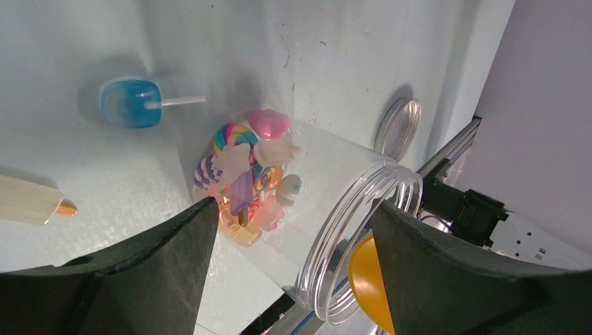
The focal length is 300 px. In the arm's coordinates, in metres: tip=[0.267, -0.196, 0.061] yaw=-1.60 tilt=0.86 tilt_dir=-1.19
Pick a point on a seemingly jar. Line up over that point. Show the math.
Seemingly jar: pixel (294, 181)
Spot straight below the gripper: (225, 162)
Gap right in the picture: about 0.000 m
Gap up in the picture: about 0.015 m, after correcting for the viewing angle (in raw pixels, the point is below the landing spot)
Picture right, in the arm's axes = (cos(yaw), sin(yaw)) = (cos(-1.60), sin(-1.60)) = (-0.029, -1.000)
Picture up, in the arm's axes = (-sin(yaw), cos(yaw)) = (1.000, -0.029)
Move = gap right * picture right + gap up * picture up = 0.000 * (-0.029, -1.000) + 0.015 * (1.000, -0.029) = (0.015, 0.000) m
New position = tip + move = (0.267, -0.196) + (0.015, 0.000) = (0.282, -0.196) m
Distance to move = sqrt(0.015^2 + 0.000^2) = 0.015 m
Lined up to begin with (within 0.02 m)? 0.015 < 0.02, so yes
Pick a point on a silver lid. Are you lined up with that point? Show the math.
Silver lid: pixel (395, 134)
Spot straight below the gripper: (225, 162)
Gap right in the picture: about 0.234 m
Gap up in the picture: about -0.065 m, after correcting for the viewing angle (in raw pixels, the point is above the landing spot)
Picture right, in the arm's axes = (cos(yaw), sin(yaw)) = (cos(-1.60), sin(-1.60)) = (-0.029, -1.000)
Picture up, in the arm's axes = (-sin(yaw), cos(yaw)) = (1.000, -0.029)
Move = gap right * picture right + gap up * picture up = 0.234 * (-0.029, -1.000) + (-0.065) * (1.000, -0.029) = (-0.072, -0.232) m
New position = tip + move = (0.267, -0.196) + (-0.072, -0.232) = (0.195, -0.428) m
Distance to move = sqrt((-0.072)^2 + (-0.232)^2) = 0.243 m
Lined up (within 0.02 m)? 0.243 >= 0.02, so no
